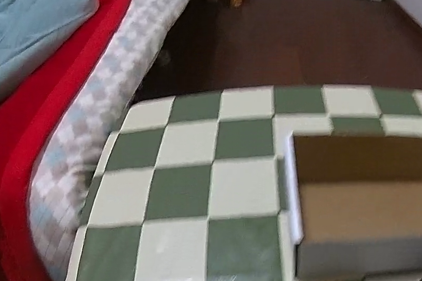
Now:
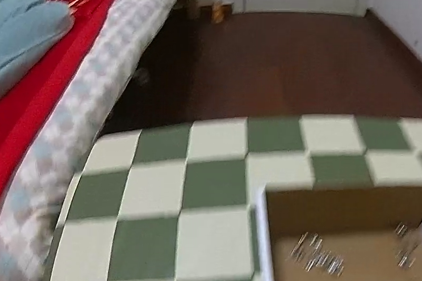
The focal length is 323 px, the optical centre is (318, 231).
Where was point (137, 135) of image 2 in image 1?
[171, 100]
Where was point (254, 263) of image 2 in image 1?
[281, 203]
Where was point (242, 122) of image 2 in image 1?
[269, 89]
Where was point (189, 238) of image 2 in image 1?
[221, 183]
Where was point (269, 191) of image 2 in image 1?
[295, 136]
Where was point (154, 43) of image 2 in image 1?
[177, 24]
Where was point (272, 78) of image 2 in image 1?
[291, 59]
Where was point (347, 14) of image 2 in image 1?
out of view
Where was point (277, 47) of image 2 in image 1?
[296, 30]
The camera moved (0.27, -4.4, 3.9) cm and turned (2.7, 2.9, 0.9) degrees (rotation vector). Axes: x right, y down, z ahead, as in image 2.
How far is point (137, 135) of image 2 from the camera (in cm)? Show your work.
In image 1: (171, 100)
Lens distortion: too large to triangulate
Depth by eye: about 38.7 cm
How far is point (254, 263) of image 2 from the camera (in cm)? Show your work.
In image 1: (281, 203)
Lens distortion: small
Without the rotation = (281, 203) rotated by (-2.7, -2.9, -0.9) degrees = (264, 219)
Disparity in y = 219 - 263 = -44 px
Pixels from centre = 219 - 231 = -12 px
Depth = (focal length * move down - pixels from centre * move ahead) / disparity = (323 * (-4.4) - (-12) * 3.9) / (-44) = (-1421.2 - (-46.8)) / (-44) = -1374.4 / (-44) = 31.2 cm
